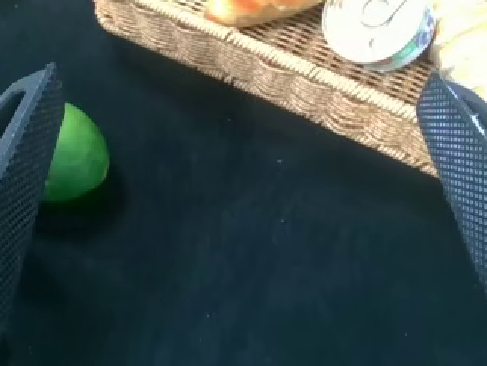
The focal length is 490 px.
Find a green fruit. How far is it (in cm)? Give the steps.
Position in the image: (80, 156)
Edges: (71, 199), (91, 121)
Span in pixels = sqrt((91 - 71)^2 + (199 - 121)^2) = 81 px
Physical span: about 5.0 cm
Depth = focal length * physical span / span in pixels = 490 * 5.0 / 81 = 30.2 cm
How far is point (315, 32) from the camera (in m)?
0.368
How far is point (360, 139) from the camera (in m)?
0.330
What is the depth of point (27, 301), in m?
0.313
